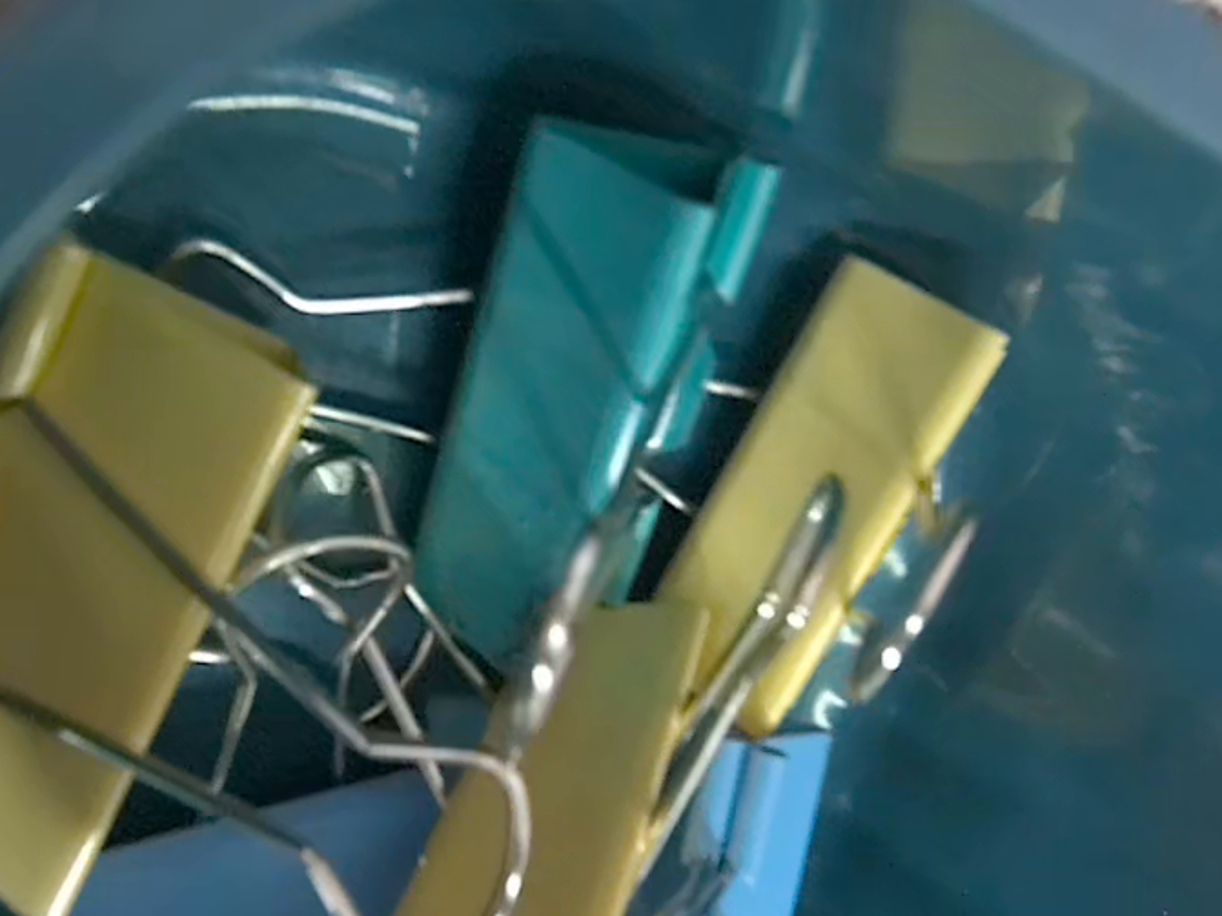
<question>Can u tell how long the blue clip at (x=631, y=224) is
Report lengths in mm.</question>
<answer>Probably 50 millimeters.</answer>
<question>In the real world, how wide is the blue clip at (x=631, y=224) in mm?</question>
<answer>Probably around 22 millimeters.</answer>
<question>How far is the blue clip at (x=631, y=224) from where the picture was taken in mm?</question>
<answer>Around 112 millimeters.</answer>
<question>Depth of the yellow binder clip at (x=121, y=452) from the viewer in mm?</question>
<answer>About 102 millimeters.</answer>
